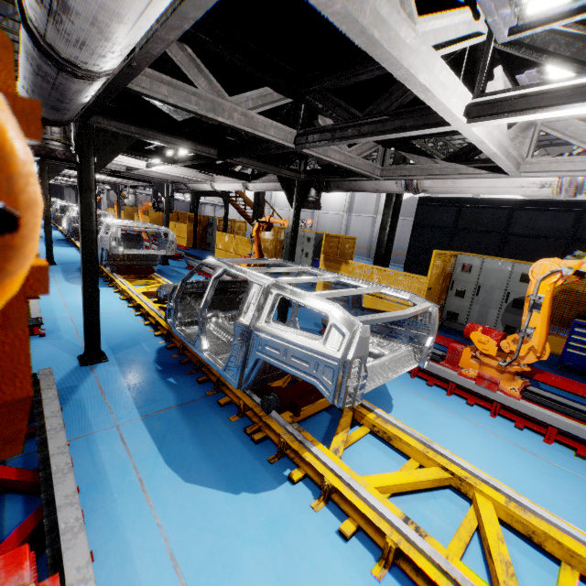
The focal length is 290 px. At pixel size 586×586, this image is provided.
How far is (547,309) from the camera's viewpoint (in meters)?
3.99

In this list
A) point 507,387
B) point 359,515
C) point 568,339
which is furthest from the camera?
point 568,339

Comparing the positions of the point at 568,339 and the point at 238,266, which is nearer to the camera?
the point at 238,266

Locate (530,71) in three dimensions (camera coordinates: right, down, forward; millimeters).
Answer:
(1848, -1720, 2279)

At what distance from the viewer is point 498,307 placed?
7969mm

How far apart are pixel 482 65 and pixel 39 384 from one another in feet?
17.6

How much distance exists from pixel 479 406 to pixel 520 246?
32.8ft

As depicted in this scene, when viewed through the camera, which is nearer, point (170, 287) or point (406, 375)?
point (170, 287)

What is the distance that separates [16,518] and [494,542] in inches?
149

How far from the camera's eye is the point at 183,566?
2104 millimetres

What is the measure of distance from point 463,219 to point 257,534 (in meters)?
14.4

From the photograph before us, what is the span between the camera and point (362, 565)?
7.39 ft

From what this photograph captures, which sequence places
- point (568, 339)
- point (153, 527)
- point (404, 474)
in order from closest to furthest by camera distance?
point (153, 527) < point (404, 474) < point (568, 339)

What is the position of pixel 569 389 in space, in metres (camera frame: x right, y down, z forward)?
(4.25, 1.48, 4.50)

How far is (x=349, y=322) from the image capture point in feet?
7.65

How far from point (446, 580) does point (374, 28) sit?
338 cm

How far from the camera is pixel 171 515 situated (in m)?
2.44

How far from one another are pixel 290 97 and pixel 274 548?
449 cm

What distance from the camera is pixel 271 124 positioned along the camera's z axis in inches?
135

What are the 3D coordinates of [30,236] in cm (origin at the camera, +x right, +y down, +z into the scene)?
(-19, -4, 21)

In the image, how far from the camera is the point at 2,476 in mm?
2406

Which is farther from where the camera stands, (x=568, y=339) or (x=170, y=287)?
(x=568, y=339)

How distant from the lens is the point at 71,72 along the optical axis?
1834mm
